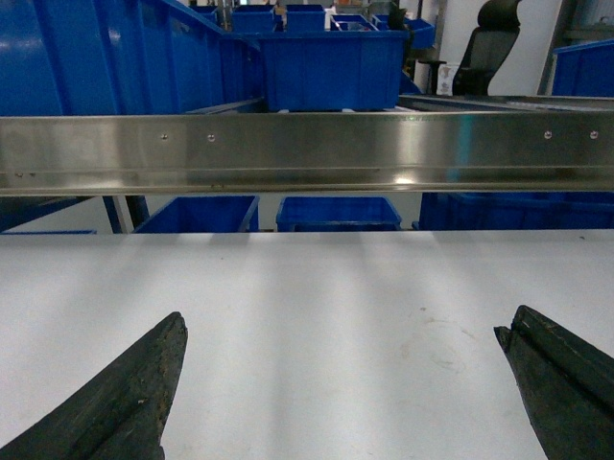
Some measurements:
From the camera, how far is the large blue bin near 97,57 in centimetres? 44.1cm
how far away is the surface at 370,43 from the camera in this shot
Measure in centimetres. 87.5cm
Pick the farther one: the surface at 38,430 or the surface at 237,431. The surface at 237,431
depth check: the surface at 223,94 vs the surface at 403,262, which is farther The surface at 223,94
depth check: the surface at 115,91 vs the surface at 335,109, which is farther The surface at 335,109
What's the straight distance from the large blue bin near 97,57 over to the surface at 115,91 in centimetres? 3.8cm
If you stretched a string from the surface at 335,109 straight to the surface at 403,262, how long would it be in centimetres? 55.8cm
